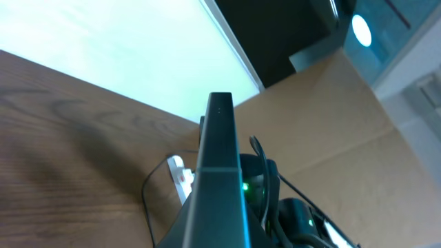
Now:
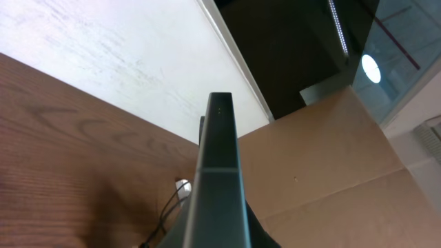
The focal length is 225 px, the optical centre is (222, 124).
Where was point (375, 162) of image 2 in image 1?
[367, 124]
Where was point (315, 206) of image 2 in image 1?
[308, 172]
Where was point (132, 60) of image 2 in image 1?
[102, 30]
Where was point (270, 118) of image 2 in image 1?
[260, 87]
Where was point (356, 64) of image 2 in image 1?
[346, 26]
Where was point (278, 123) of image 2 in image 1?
[268, 92]
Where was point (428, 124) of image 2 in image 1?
[417, 84]
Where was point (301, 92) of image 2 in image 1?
[291, 58]
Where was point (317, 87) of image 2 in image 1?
[307, 53]
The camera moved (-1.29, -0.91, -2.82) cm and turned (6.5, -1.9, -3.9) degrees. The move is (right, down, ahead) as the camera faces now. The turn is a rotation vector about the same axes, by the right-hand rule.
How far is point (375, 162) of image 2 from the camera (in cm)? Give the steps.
In image 1: (367, 124)
Lens distortion: small
With the camera's turn undone = (367, 124) rotated by (-6.5, 1.9, 3.9) degrees = (378, 160)
Shift in x = 378 − 375 = 3 px, too small to triangulate
Depth ≈ 89.6 cm
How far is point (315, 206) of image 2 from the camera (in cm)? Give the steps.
In image 1: (308, 172)
Lens distortion: small
With the camera's turn undone = (308, 172) rotated by (-6.5, 1.9, 3.9) degrees = (315, 207)
Shift in y = 207 − 206 = 1 px, too small to triangulate
Depth ≈ 93.7 cm
